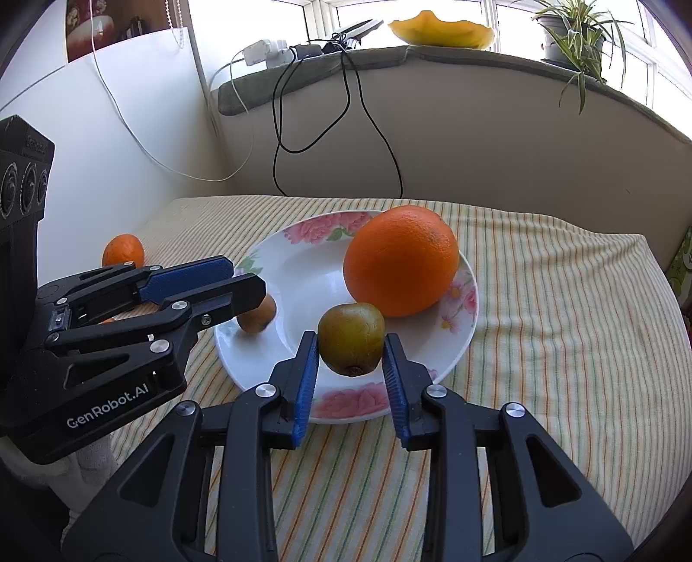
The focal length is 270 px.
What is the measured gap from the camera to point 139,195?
377mm

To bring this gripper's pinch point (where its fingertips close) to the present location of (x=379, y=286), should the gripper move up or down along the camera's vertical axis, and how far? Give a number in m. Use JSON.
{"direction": "up", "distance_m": 0.029}

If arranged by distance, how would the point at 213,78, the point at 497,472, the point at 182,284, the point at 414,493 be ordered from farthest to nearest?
the point at 213,78, the point at 182,284, the point at 414,493, the point at 497,472

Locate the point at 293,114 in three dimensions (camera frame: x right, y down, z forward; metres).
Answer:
(-0.101, -0.296, 0.426)

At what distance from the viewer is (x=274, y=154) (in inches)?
19.79

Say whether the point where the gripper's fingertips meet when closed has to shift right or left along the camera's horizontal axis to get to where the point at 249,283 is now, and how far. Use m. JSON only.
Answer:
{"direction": "left", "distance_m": 0.048}

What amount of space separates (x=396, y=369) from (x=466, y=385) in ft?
0.266

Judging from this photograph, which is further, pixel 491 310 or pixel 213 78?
pixel 213 78

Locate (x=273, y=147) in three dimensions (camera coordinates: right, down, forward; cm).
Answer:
(-15.3, -26.0, 49.1)

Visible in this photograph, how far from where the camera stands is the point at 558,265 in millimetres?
186

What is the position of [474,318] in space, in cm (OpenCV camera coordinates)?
(7.0, 2.5, 13.4)

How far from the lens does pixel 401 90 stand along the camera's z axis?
1.129 ft

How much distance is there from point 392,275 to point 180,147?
55.5 cm

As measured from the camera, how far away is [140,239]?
353 millimetres

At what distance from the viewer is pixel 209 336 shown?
0.193m

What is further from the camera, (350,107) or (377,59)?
(350,107)

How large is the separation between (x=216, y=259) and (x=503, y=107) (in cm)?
43.4

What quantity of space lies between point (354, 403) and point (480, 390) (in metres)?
0.076

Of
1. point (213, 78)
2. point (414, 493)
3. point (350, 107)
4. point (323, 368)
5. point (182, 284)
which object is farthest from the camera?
point (213, 78)

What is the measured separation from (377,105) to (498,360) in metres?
0.410

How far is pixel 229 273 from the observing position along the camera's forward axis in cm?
15.1

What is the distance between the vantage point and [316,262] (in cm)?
22.0

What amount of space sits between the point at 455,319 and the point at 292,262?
0.135 metres

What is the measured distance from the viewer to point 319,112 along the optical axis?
0.411 meters

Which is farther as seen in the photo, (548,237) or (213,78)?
(213,78)

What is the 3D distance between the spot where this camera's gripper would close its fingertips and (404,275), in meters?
0.046

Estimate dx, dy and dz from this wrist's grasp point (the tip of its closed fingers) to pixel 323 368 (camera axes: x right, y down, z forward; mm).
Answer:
(-16, 21, 25)
